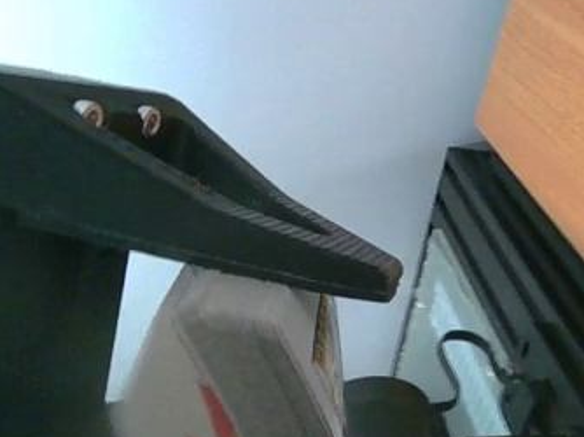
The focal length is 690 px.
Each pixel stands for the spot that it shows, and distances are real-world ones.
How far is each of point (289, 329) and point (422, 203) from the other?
47.7 centimetres

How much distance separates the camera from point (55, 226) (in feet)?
0.39

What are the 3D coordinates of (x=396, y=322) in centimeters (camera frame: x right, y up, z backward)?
(9.7, -9.7, -62.7)

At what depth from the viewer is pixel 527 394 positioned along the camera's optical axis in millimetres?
349

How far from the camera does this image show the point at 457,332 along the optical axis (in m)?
0.40

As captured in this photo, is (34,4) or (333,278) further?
(34,4)

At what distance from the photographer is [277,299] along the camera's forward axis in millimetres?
108

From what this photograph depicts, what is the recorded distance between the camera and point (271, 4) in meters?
0.48

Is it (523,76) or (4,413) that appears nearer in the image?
(4,413)

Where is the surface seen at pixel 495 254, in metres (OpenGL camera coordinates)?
(0.136, -0.024, -0.443)

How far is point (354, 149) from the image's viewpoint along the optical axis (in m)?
0.54

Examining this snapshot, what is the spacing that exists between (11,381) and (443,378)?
40.8 cm

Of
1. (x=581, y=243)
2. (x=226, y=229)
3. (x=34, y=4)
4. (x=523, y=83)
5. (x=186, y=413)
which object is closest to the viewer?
(x=186, y=413)

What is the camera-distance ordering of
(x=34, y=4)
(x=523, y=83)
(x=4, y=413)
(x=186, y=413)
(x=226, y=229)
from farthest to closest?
(x=34, y=4)
(x=523, y=83)
(x=4, y=413)
(x=226, y=229)
(x=186, y=413)

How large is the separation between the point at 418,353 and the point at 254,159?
21.3cm

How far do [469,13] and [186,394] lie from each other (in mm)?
457

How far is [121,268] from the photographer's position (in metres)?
0.18

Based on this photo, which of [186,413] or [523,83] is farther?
[523,83]

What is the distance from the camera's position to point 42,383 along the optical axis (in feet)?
0.53

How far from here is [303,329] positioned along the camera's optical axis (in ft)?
0.36

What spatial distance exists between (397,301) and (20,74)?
51.9cm

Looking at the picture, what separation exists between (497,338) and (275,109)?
0.760 ft

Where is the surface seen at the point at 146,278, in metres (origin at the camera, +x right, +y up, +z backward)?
(-0.115, -0.049, -0.568)
